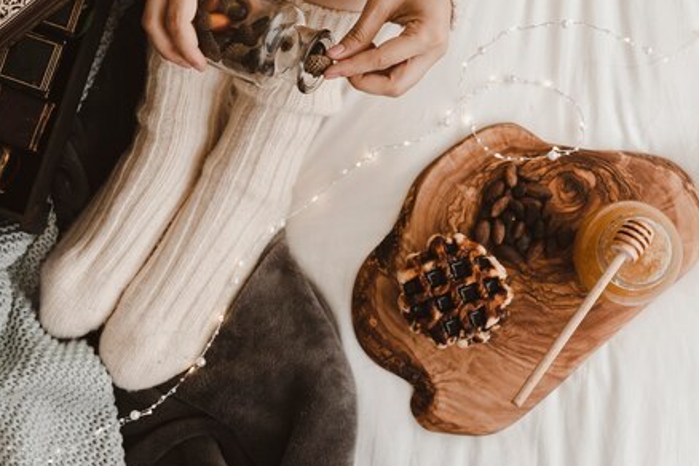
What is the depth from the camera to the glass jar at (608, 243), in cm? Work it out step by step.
Edge pixels: (573, 252), (684, 252)
Actual size across the line of sight ≈ 9.7 cm
Size in pixels = 684 - 573 = 111 px
Focal length ≈ 750 px
Depth = focal length * actual size / size in pixels = 750 * 9.7 / 111 = 65.5 cm
